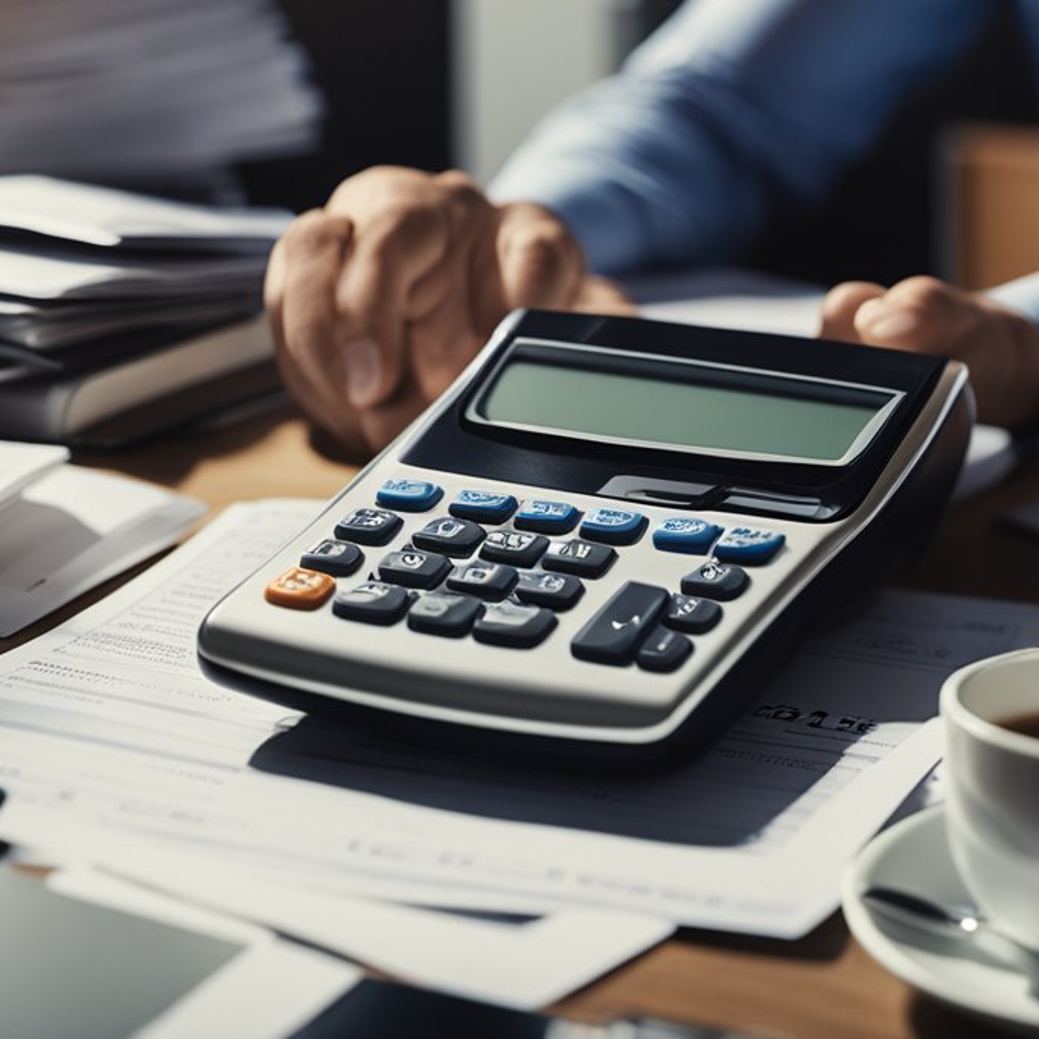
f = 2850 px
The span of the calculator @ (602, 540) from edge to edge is 12.4 cm.
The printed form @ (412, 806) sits 68.2 cm from the camera.
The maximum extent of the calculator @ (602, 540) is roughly 21.2 cm.
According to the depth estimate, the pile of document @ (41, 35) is 124.5 cm from the camera.
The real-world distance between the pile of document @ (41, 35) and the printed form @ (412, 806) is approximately 64.9 cm.
